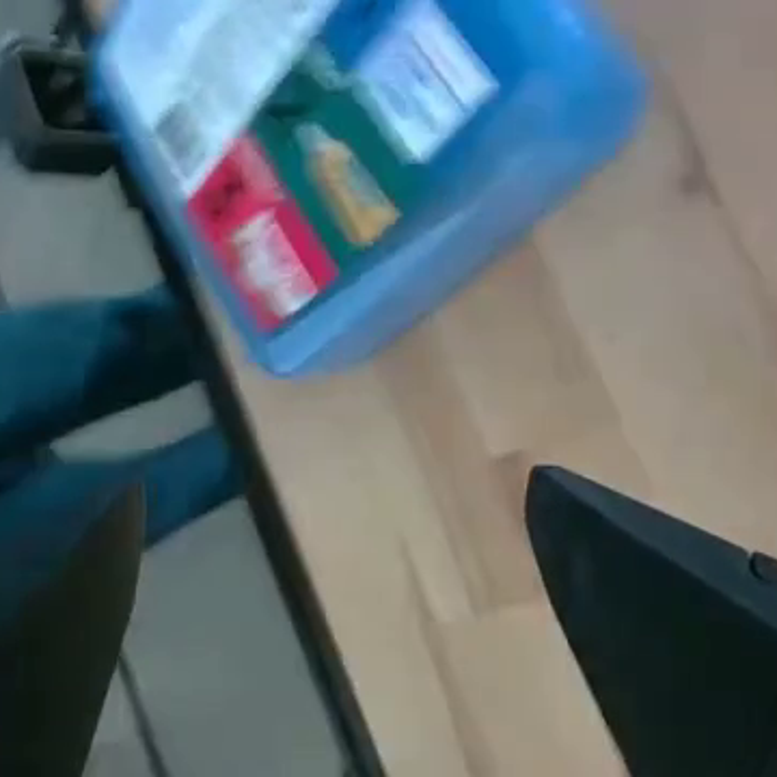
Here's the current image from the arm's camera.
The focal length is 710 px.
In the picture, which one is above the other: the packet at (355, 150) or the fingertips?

The packet at (355, 150).

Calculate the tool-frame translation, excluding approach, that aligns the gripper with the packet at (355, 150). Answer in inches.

Right by 0.3 inches and up by 1.9 inches.

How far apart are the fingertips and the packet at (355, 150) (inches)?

4.4 inches.

